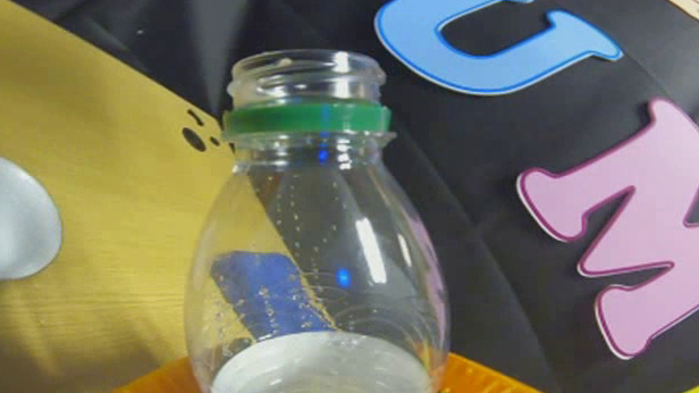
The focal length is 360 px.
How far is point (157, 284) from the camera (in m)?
0.235
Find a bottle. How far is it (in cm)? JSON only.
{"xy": [317, 290], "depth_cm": 6.9}
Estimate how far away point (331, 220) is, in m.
0.070
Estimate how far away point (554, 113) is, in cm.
37.9
